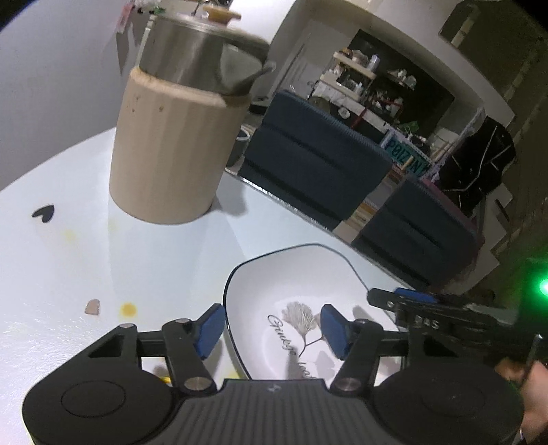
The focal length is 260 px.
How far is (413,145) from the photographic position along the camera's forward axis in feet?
4.903

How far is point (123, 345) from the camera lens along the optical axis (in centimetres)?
7.4

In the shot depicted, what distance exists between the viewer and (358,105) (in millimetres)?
1516

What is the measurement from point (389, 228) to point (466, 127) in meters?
1.332

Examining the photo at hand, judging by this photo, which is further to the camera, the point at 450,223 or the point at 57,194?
the point at 450,223

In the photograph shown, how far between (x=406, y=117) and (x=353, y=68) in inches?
22.72

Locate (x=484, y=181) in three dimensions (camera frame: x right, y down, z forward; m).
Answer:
(1.506, -0.494, 1.318)

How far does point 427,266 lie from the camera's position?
0.767 metres

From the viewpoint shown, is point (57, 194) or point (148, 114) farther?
point (57, 194)

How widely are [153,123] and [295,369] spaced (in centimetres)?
26.6

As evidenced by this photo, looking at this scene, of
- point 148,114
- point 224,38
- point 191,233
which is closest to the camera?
point 224,38

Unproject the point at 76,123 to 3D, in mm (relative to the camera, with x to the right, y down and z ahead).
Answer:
(-637, -413, 567)

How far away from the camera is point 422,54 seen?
1.134m

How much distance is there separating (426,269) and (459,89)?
1.566m

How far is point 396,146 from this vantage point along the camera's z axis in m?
1.534

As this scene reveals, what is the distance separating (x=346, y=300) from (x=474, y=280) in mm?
2441

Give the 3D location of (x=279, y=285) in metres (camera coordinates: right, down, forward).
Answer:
(0.007, 0.038, 0.282)

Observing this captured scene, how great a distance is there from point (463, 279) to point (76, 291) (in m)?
2.653

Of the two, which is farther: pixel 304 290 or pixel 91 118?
pixel 91 118

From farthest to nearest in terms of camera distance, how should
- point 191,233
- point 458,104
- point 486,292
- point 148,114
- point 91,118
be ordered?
point 486,292, point 458,104, point 91,118, point 191,233, point 148,114

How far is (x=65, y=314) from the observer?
0.536 feet

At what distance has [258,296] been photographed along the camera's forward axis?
0.256 meters

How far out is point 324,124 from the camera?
0.624 m
